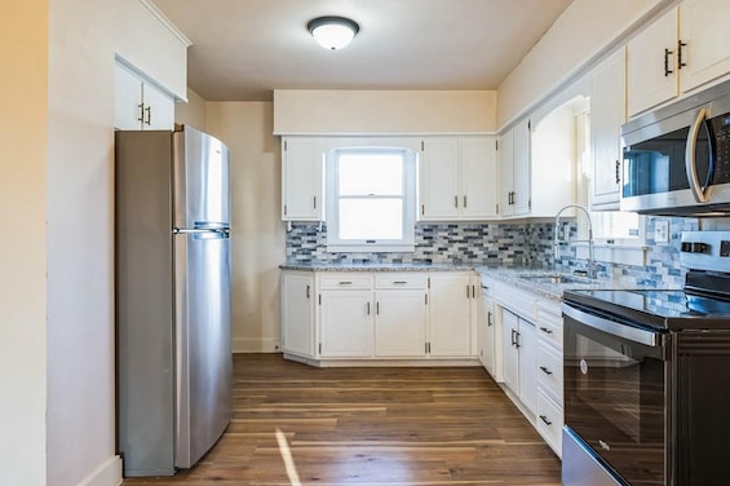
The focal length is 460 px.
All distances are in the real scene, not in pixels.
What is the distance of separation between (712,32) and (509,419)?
2.29 metres

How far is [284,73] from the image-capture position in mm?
3810

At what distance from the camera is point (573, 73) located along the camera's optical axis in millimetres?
2621

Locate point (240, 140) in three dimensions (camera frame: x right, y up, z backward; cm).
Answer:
(-125, 104, -468)

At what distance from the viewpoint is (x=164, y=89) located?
2911mm

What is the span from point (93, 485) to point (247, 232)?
2885 mm

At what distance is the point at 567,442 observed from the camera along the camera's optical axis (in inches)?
80.7

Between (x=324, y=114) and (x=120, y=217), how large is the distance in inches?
94.5

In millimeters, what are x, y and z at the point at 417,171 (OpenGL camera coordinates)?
(500, 675, -4321)

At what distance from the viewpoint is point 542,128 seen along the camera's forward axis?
3.40 meters

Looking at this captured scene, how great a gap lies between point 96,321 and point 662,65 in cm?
263

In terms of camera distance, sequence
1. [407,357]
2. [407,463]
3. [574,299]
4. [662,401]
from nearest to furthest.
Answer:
1. [662,401]
2. [574,299]
3. [407,463]
4. [407,357]

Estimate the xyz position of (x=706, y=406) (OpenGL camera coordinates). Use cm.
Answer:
(102, -49, -136)

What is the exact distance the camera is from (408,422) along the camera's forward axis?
2.89m

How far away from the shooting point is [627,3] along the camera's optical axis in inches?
79.4

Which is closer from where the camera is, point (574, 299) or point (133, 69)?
point (574, 299)

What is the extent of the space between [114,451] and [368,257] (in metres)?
2.78

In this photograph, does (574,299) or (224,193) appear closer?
(574,299)

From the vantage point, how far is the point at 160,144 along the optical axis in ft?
7.39

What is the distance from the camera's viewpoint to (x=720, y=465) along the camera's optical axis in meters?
1.36

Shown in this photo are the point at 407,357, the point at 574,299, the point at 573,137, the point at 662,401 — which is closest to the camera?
the point at 662,401

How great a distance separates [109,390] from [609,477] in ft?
7.07

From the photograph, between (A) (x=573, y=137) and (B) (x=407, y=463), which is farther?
(A) (x=573, y=137)
